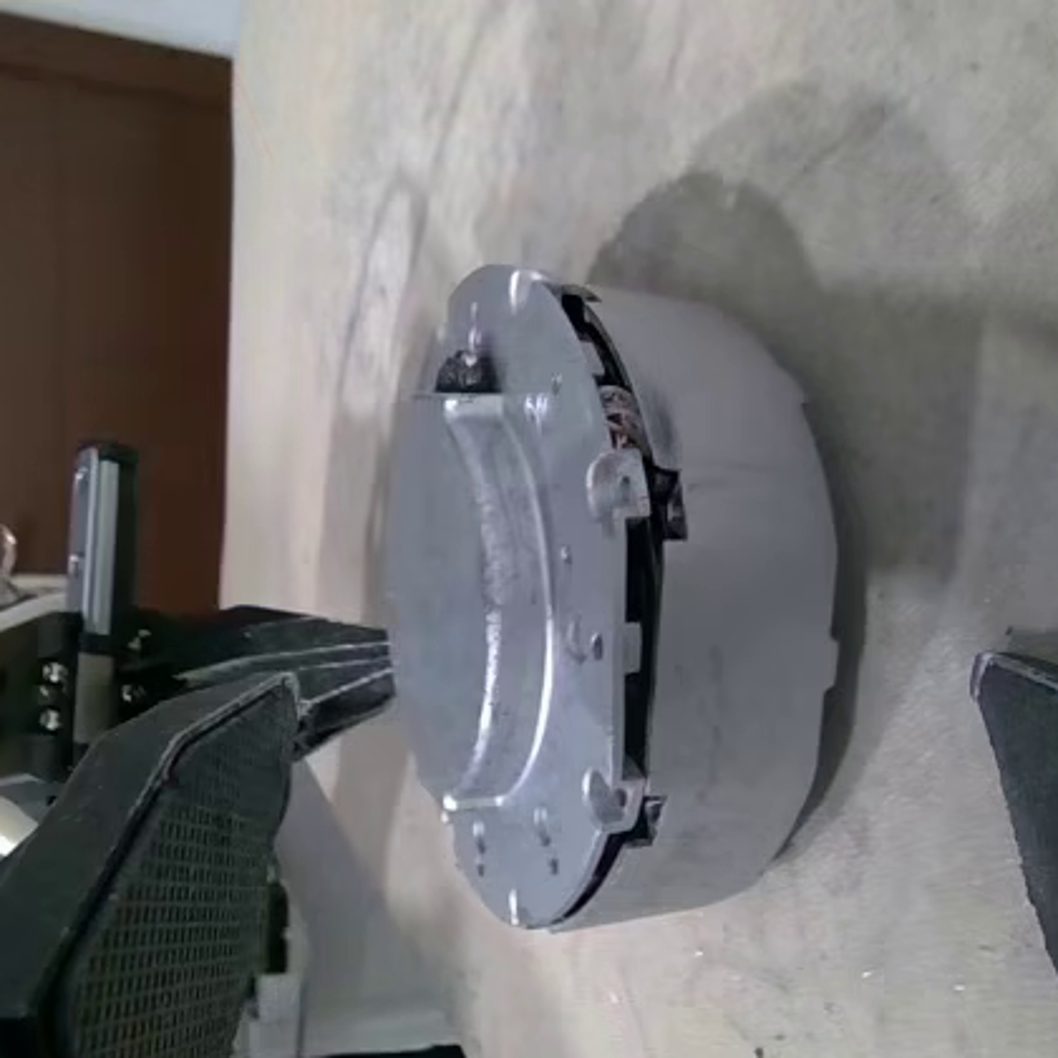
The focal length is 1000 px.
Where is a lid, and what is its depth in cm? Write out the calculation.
Location: (487, 608)
Edge pixels: (503, 914), (526, 270)
Span in the image = sqrt((526 - 503)**2 + (914 - 270)**2) = 644 px
Actual span ~ 8.1 cm
Distance from the camera = focal length * actual span / span in the image = 1000 * 8.1 / 644 = 12.6 cm
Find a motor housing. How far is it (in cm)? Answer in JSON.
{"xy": [739, 633], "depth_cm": 10.4}
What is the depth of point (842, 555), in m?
0.12
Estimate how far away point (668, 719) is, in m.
0.10
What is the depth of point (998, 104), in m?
0.10
